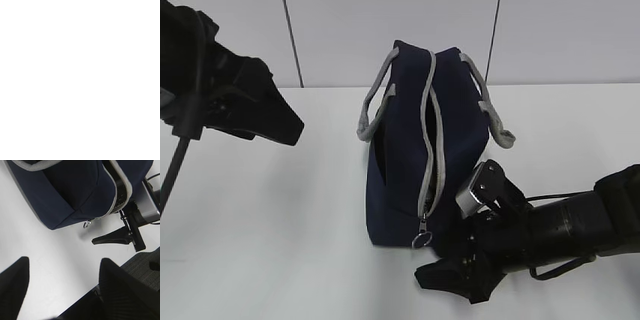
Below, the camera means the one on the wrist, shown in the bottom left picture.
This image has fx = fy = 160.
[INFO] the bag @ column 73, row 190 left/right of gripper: Right
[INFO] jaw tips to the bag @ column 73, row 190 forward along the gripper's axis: 0.132m
